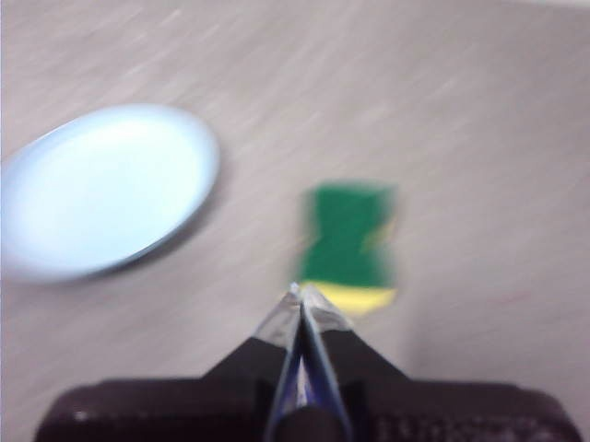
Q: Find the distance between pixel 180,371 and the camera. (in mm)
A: I'd estimate 296mm.
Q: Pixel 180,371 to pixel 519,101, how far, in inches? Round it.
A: Estimated: 17in.
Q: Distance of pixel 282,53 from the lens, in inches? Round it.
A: 22in from the camera.
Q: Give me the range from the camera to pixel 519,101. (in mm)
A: About 461mm from the camera.
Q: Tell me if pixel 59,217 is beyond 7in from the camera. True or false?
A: true
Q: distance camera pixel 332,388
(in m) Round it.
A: That's 0.08m.
